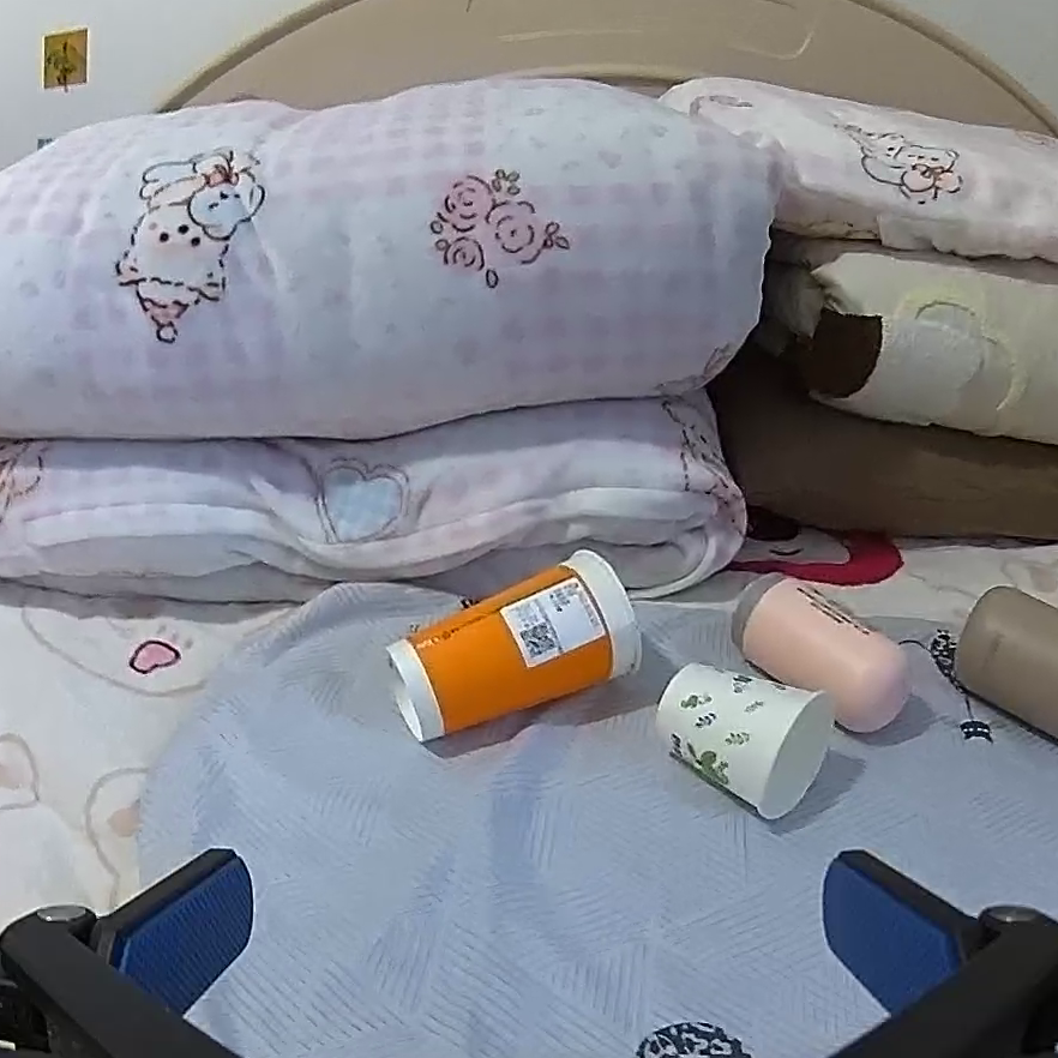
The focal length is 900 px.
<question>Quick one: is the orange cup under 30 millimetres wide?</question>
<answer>No.</answer>
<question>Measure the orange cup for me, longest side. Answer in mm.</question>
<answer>~139 millimetres.</answer>
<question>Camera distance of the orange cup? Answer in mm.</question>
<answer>~501 millimetres.</answer>
